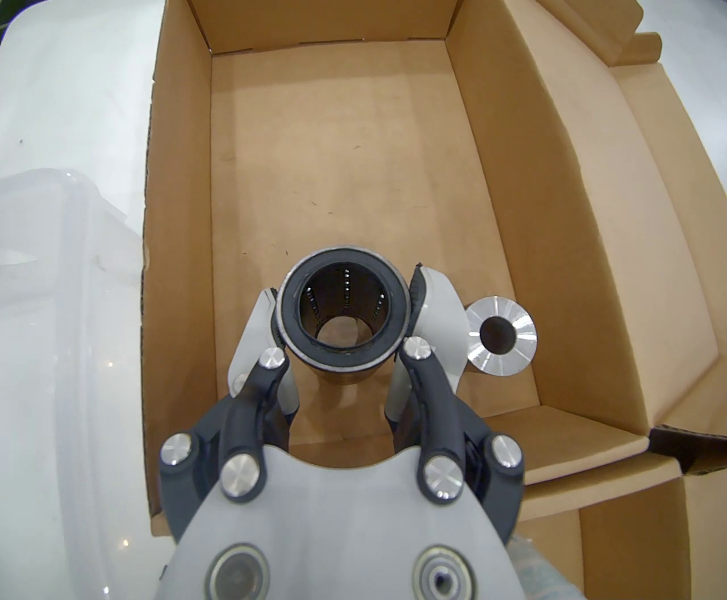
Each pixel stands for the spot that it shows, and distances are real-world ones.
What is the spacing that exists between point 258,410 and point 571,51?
1.019 feet

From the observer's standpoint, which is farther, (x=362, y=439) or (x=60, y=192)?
(x=60, y=192)

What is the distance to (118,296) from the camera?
0.586 ft

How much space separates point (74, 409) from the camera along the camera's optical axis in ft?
0.54

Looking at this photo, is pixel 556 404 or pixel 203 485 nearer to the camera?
pixel 203 485

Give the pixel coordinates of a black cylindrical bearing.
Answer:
[343,310]

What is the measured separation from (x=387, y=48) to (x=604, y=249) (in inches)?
9.15

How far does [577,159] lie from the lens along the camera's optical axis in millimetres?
132

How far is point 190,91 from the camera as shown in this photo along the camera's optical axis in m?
0.17

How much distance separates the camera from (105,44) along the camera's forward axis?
223mm

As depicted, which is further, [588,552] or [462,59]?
[462,59]

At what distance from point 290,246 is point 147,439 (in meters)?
0.13

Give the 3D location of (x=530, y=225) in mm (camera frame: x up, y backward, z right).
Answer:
(39, -166, 110)

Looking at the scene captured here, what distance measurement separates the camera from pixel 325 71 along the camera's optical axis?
0.22 meters

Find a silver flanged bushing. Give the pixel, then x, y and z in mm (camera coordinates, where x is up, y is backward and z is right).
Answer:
(500, 337), at (-25, -134, 72)

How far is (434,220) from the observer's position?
19.4 cm

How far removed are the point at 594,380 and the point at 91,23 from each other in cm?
50.6

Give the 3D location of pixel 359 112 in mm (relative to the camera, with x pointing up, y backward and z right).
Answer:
(139, -210, 3)

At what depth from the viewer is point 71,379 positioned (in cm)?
16.7
